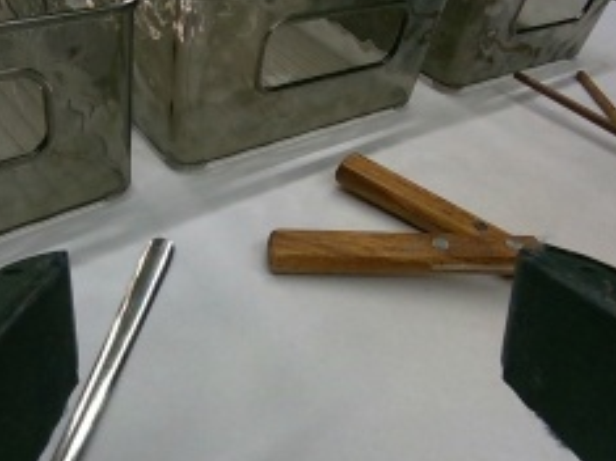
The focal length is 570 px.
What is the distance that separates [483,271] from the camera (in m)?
0.215

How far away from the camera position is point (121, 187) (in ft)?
0.709

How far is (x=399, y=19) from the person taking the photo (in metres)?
0.271

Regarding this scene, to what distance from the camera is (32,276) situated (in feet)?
0.271

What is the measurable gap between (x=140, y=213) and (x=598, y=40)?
401mm

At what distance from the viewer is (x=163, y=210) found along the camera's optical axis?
219 mm

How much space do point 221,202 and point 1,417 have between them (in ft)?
0.548

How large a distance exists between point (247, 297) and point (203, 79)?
0.083 m

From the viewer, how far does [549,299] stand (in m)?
0.090

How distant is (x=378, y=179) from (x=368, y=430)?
4.40 inches

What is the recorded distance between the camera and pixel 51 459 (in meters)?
0.139

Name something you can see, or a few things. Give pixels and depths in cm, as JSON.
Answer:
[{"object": "metal stick", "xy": [111, 370], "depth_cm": 16.2}]

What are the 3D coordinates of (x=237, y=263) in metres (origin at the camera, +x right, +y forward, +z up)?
(-0.026, 0.207, -0.012)

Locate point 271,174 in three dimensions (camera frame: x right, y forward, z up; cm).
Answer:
(-1.7, 25.1, 2.5)

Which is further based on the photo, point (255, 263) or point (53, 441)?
point (255, 263)

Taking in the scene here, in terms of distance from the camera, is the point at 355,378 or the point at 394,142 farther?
the point at 394,142

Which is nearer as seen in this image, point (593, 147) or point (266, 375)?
point (266, 375)

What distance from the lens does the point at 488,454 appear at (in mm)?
170
